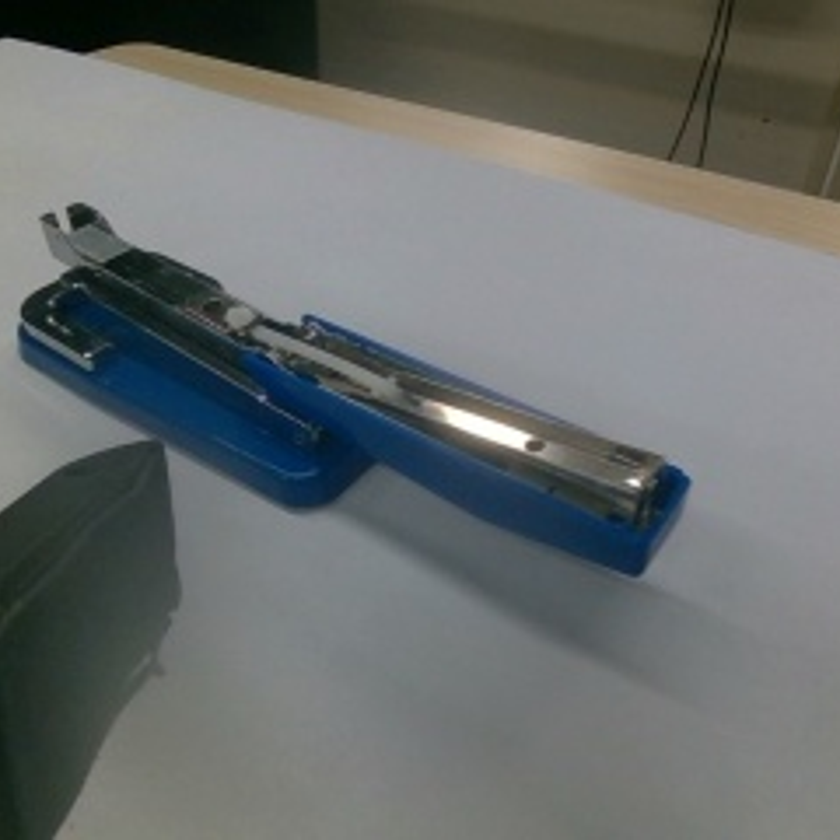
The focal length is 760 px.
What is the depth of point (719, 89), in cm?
130.7
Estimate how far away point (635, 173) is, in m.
0.415
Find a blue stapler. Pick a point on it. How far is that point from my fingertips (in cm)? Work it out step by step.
Where the fingertips would meet: at (513, 477), depth ≈ 11.2 cm
Blue stapler: at (288, 400), depth ≈ 19.8 cm
Ahead = object depth − fingertip depth = 19.8 − 11.2 = 8.6 cm
Right of the fingertips ≈ -5.2 cm
Down from the fingertips ≈ -1.4 cm
Straight-line distance = √(ahead² + right² + down²) = √(8.6² + (-5.2)² + (-1.4)²) = 10.1 cm
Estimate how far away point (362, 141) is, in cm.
38.4
